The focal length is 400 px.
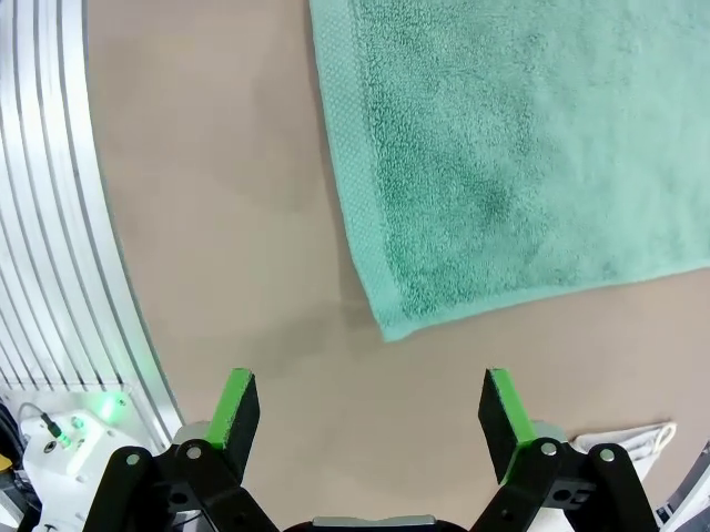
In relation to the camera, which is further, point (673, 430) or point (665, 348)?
point (673, 430)

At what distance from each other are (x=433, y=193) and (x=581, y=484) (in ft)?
0.475

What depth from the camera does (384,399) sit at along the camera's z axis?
0.242m

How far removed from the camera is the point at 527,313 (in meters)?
0.226

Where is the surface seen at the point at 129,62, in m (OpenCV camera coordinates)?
(-0.109, -0.099, 0.153)

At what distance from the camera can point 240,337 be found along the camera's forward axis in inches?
8.49

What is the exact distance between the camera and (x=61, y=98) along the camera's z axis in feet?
0.866

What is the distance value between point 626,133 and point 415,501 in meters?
0.308

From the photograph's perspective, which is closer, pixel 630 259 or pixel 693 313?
pixel 630 259

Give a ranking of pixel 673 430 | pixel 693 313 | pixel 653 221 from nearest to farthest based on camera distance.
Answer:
1. pixel 653 221
2. pixel 693 313
3. pixel 673 430

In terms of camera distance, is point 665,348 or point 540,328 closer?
point 540,328

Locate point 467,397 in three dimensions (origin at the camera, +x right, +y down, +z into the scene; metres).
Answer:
(0.072, 0.083, 0.248)

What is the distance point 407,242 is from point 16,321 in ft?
1.480

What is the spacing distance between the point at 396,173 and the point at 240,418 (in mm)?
128

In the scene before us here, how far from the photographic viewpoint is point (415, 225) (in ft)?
0.653

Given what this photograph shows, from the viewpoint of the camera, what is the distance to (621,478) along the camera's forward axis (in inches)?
3.04

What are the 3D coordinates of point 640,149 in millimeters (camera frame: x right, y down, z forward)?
(169, -72, 190)

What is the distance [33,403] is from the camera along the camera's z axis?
0.374m

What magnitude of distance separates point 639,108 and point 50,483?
2.039 feet

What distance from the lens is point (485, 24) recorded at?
0.161 m

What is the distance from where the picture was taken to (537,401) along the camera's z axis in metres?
0.258

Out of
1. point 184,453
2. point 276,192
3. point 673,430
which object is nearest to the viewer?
point 184,453

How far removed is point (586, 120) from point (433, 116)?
88mm
